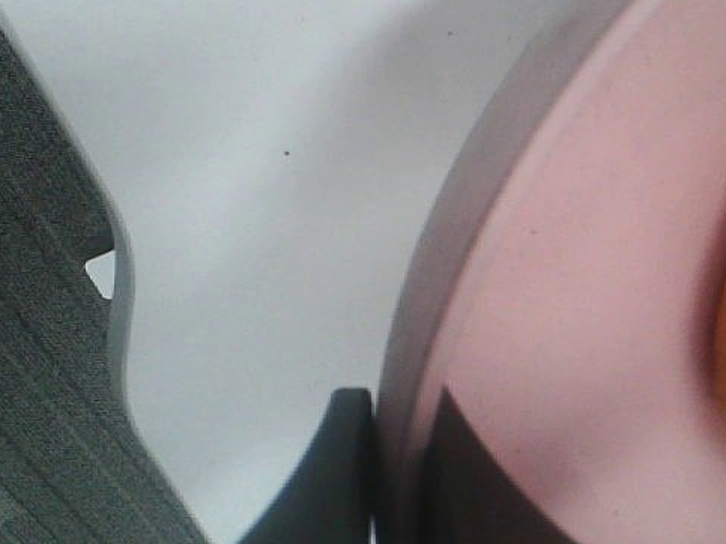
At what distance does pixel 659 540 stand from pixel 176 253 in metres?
0.122

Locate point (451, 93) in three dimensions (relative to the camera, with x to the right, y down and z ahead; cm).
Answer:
(2.4, -4.8, 20.2)

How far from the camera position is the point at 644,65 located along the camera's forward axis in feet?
0.371

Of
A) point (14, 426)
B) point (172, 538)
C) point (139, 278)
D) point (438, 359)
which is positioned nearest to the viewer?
point (438, 359)

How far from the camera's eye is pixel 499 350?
0.399ft

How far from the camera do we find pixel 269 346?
20.3 cm

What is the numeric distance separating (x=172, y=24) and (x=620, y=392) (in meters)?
0.118

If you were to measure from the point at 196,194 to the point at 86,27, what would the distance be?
4.3 cm

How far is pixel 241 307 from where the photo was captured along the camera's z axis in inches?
7.65

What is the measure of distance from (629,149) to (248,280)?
0.104 m

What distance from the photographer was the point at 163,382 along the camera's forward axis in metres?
0.192

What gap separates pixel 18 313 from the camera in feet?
2.798

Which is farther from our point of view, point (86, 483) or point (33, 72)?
point (86, 483)

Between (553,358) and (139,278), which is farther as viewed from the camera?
(139,278)

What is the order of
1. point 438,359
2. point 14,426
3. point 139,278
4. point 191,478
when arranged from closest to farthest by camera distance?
point 438,359 < point 139,278 < point 191,478 < point 14,426

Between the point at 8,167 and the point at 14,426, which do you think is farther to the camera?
the point at 14,426

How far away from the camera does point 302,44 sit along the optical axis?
0.176 m

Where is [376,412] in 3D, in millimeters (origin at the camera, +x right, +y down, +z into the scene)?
(2, 20, 106)

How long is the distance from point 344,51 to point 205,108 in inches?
1.47

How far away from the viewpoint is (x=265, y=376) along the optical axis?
0.207m

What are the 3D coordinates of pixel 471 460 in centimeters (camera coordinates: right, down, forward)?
(1.3, 2.3, 9.2)

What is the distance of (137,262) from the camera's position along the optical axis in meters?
0.176

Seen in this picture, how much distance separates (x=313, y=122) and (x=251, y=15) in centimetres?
3.0
